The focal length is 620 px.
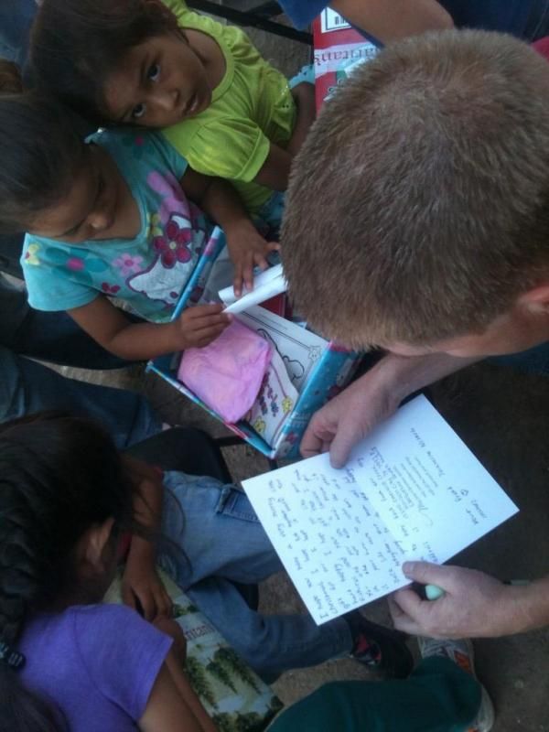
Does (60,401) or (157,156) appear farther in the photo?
(60,401)

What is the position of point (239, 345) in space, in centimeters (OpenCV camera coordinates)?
(-7, -4, 128)

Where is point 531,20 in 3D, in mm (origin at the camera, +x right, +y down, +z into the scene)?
(458, -617, 1114)

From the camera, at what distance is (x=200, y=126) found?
1.23 meters

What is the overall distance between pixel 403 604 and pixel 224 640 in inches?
15.7

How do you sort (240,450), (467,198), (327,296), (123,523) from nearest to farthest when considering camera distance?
(467,198), (327,296), (123,523), (240,450)

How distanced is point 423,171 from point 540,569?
1.25 metres

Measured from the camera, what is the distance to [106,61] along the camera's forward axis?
3.51ft

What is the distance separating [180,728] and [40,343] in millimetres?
1105

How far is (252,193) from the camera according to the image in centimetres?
142

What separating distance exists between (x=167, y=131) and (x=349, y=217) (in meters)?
0.80

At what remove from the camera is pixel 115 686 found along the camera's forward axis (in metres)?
0.95

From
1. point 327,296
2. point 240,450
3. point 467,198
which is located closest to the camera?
point 467,198

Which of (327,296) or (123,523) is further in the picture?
(123,523)

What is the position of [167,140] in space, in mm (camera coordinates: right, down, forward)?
(-221, -468, 1295)

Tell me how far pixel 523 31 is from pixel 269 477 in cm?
93

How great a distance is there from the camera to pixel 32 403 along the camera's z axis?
1.60 metres

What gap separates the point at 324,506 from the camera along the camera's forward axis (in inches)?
44.1

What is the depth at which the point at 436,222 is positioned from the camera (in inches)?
22.2

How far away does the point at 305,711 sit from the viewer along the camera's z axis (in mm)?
1070

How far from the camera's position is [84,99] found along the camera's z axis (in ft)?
3.70

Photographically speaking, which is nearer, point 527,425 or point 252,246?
point 252,246

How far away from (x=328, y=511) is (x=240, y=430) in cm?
27
